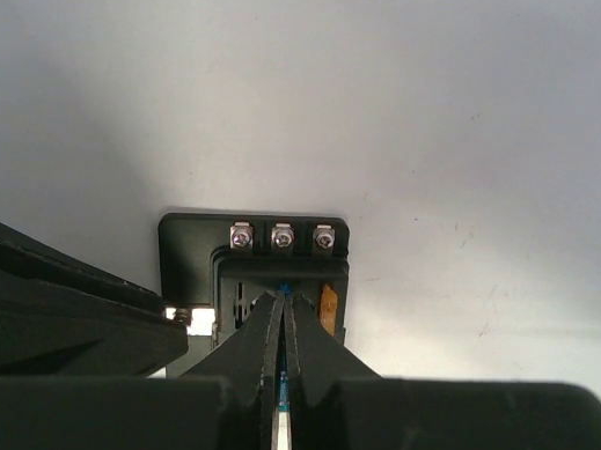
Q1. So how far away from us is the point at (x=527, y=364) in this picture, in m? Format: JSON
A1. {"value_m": 0.204}

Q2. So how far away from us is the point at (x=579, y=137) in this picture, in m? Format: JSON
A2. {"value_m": 0.170}

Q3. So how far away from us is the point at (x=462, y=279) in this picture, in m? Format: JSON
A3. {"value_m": 0.185}

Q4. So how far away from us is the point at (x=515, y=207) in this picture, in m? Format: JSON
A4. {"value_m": 0.177}

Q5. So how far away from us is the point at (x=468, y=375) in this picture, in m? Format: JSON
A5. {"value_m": 0.202}

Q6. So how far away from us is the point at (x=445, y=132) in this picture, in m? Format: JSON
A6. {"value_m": 0.165}

